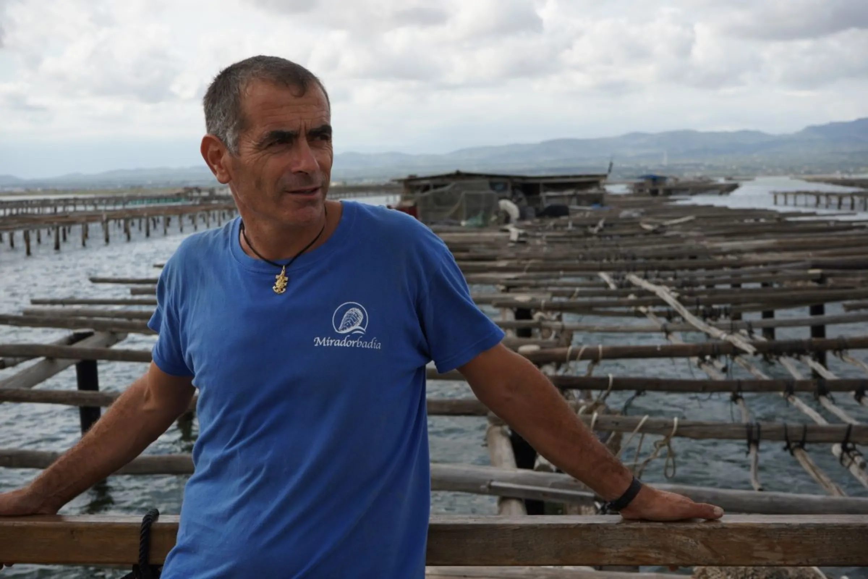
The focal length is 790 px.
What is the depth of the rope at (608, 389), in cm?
613.3
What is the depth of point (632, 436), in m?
5.293
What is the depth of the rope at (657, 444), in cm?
501.2
